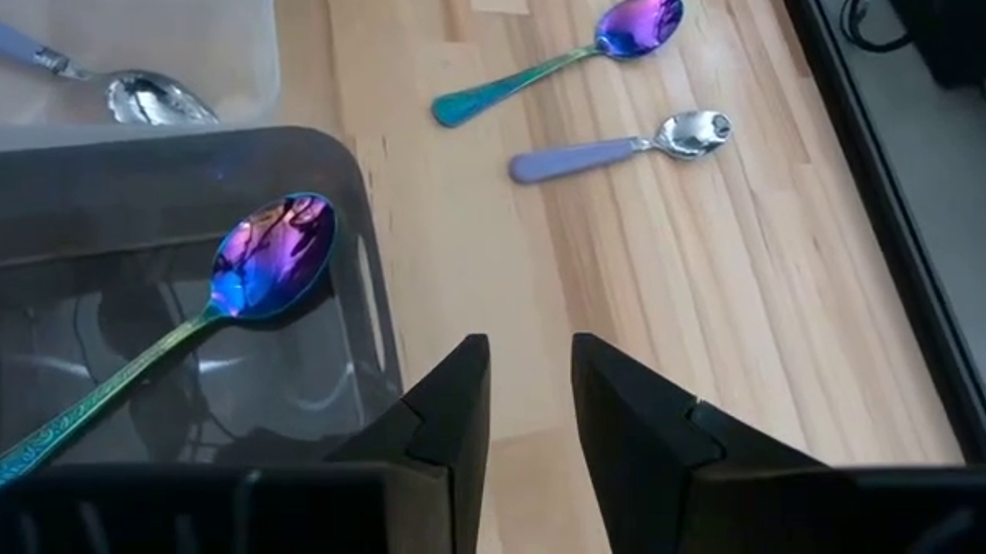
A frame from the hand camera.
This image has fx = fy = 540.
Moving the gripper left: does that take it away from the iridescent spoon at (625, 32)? Yep.
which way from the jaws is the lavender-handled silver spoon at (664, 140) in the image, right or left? right
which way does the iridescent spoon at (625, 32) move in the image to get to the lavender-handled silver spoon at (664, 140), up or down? down
